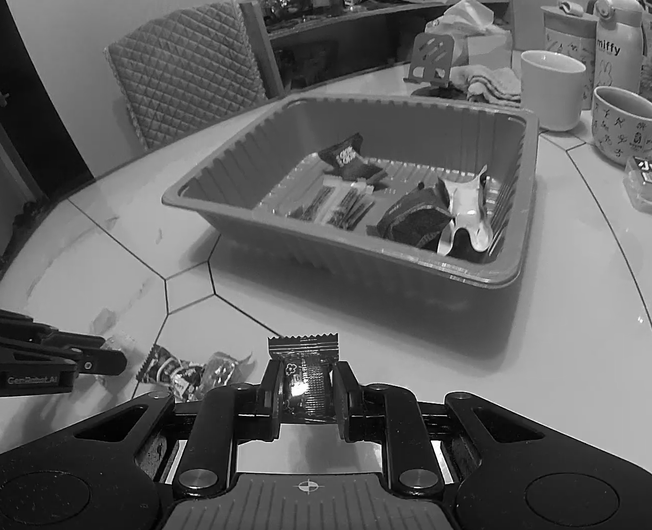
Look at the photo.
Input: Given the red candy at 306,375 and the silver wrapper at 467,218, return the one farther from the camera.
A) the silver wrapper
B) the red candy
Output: A
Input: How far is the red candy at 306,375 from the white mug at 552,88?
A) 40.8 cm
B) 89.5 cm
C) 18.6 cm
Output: A
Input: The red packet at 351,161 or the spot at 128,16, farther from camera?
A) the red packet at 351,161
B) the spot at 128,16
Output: B
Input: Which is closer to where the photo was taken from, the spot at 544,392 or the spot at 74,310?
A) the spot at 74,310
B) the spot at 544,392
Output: B
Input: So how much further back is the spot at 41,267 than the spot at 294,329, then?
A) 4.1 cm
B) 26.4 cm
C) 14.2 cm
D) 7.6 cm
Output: C
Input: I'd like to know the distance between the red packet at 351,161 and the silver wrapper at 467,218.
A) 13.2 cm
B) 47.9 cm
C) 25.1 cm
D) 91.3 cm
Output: A
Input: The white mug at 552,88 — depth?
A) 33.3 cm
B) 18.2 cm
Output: A
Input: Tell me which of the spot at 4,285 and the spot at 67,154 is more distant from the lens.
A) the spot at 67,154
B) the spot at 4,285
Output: A
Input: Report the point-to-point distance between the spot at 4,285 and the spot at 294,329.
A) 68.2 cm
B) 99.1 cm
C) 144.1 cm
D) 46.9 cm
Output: D
